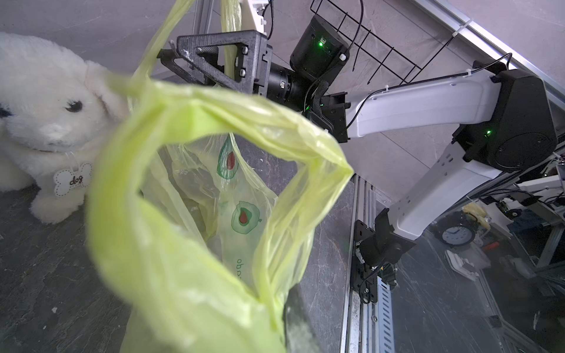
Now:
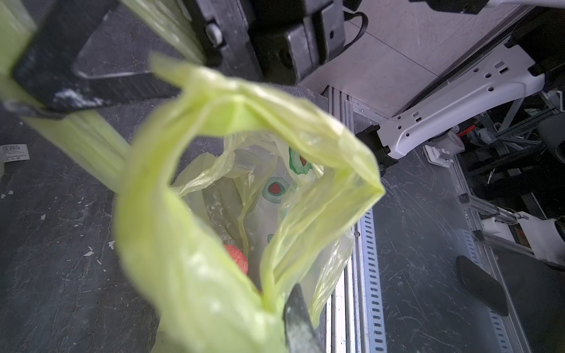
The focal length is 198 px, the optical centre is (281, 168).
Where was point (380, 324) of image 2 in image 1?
out of view
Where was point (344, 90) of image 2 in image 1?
[369, 180]
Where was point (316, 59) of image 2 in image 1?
moved
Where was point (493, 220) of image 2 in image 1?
out of view
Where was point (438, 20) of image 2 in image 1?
[450, 144]
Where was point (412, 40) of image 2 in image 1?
[430, 154]
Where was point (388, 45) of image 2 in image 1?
[410, 153]
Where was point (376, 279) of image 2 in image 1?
out of view
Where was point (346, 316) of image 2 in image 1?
out of view
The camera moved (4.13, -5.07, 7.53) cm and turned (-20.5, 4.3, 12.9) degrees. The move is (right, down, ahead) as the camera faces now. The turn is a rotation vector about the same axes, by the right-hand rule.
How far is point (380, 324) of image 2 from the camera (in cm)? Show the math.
Same point in image 1: out of view, so can't triangulate
Depth ≈ 37.7 cm
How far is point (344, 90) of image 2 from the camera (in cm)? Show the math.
Same point in image 1: (369, 180)
Lens distortion: small
With the camera's turn undone = (369, 180) rotated by (20.5, -4.3, -12.9) degrees = (349, 89)
Shift in x = 349 − 344 = 5 px, too small to triangulate
Depth ≈ 67.5 cm
